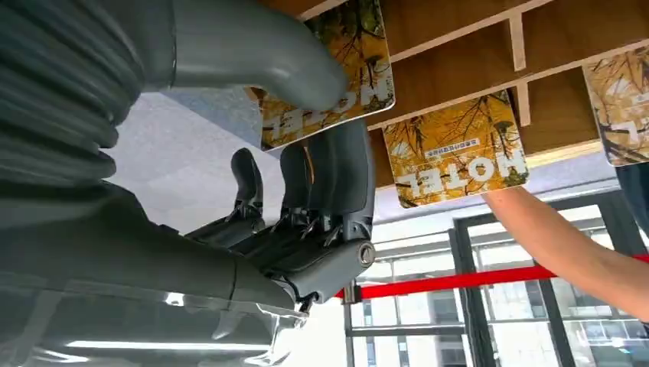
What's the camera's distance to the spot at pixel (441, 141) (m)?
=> Its depth is about 0.13 meters.
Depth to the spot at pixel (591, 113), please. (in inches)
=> Its depth is about 5 inches.
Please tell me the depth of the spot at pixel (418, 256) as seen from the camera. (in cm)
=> 247 centimeters.
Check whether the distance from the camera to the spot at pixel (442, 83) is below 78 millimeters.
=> No
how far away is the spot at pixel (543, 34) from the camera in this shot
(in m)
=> 0.11 meters or so.
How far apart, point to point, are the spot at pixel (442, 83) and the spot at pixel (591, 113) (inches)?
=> Roughly 2 inches in a straight line.
